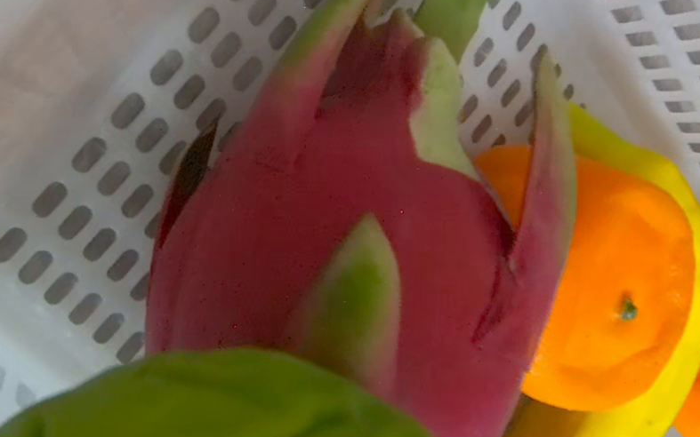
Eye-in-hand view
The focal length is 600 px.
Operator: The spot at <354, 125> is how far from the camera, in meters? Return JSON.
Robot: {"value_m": 0.133}
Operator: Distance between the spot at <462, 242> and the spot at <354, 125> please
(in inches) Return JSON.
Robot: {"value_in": 1.2}
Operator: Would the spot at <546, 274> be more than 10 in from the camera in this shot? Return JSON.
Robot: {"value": false}
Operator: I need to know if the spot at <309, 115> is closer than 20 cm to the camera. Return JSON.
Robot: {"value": true}
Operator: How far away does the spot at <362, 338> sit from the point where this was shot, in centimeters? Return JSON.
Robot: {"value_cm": 11.1}
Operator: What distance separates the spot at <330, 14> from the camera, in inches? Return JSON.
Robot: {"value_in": 5.6}
